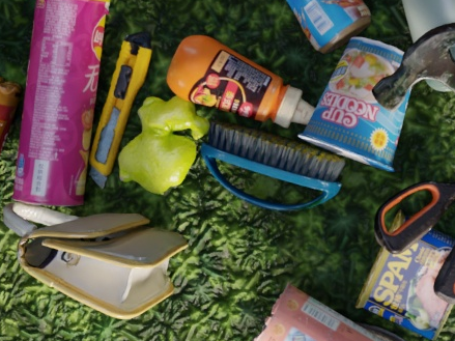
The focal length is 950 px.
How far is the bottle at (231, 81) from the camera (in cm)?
93.8
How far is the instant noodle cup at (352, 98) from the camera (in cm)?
91.4
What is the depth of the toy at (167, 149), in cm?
95.6
